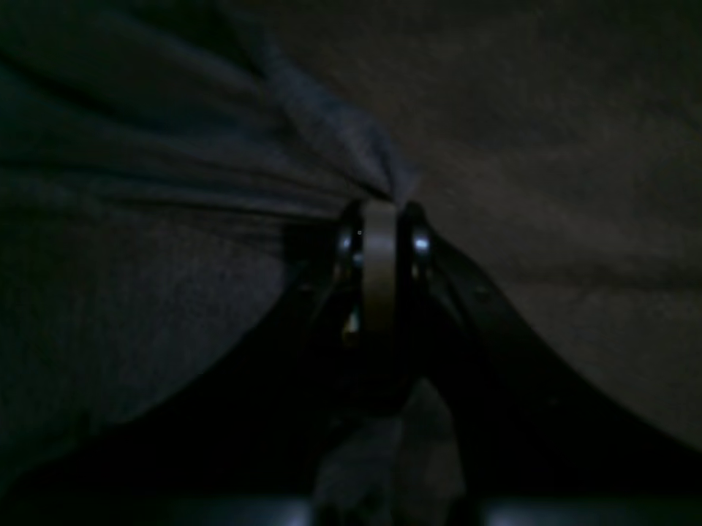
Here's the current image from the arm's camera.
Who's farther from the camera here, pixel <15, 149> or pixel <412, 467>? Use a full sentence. Between pixel <15, 149> and pixel <412, 467>, the object deeper in the scene is pixel <412, 467>.
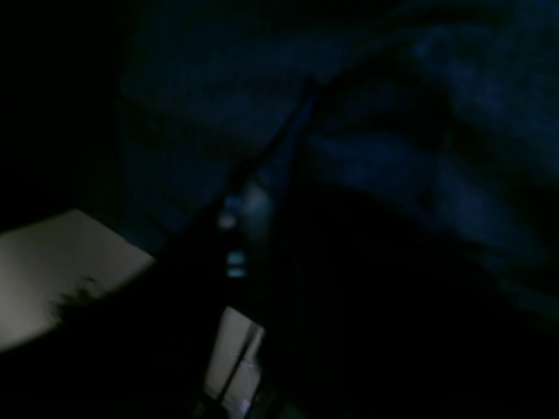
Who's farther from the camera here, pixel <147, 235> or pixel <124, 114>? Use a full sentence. Between pixel <147, 235> and pixel <124, 114>, the object deeper in the scene is pixel <147, 235>.
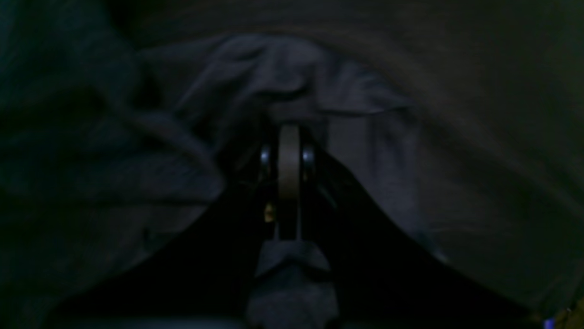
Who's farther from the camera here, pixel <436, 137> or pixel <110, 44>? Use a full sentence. Between pixel <436, 137> and pixel <110, 44>, the object deeper in the scene is pixel <436, 137>.
